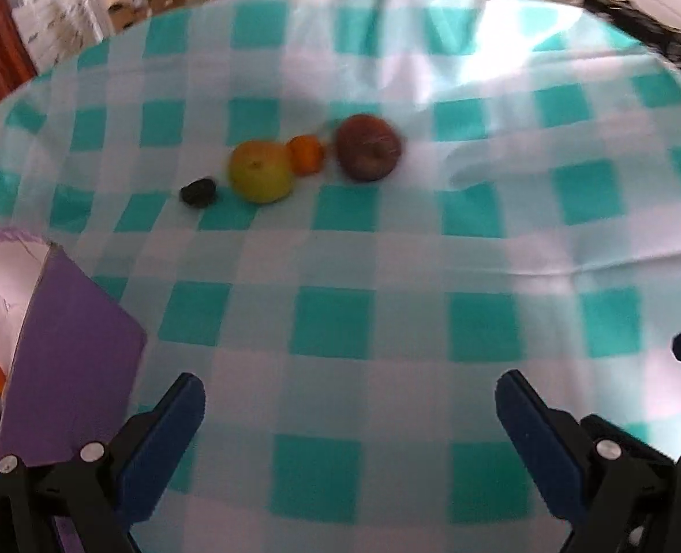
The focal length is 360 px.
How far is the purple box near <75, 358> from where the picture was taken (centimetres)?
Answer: 16.9
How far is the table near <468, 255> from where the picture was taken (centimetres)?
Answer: 26.6
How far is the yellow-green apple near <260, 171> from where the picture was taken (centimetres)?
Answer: 27.6
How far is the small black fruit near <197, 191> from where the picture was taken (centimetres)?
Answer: 30.7
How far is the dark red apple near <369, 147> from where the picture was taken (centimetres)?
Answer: 28.4
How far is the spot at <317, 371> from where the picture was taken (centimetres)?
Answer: 22.8
